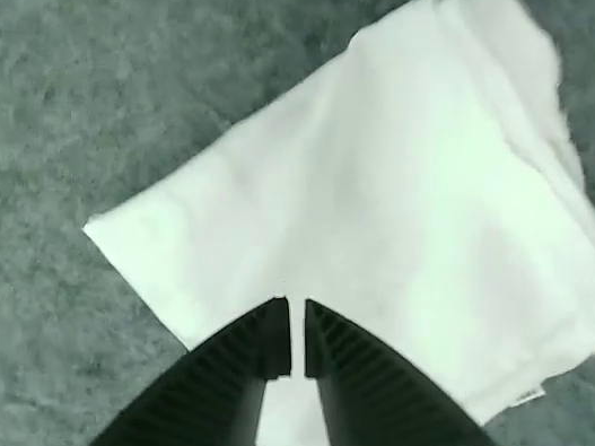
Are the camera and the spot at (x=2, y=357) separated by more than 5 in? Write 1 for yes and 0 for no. 1
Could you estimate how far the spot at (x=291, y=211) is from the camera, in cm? approx. 21 cm
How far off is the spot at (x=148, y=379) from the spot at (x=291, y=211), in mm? approx. 97 mm
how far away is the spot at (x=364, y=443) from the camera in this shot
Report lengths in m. approx. 0.08 m
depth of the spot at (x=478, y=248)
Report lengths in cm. approx. 21 cm
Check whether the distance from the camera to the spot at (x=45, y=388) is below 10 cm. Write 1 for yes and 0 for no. 0
